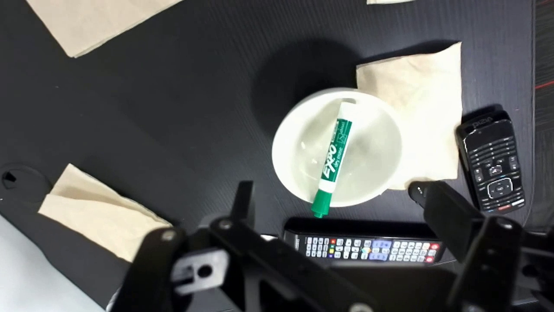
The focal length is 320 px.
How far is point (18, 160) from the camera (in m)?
0.390
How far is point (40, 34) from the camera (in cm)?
30.7
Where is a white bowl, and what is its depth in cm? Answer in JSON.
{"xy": [303, 135], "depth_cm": 33.9}
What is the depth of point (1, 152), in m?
0.384
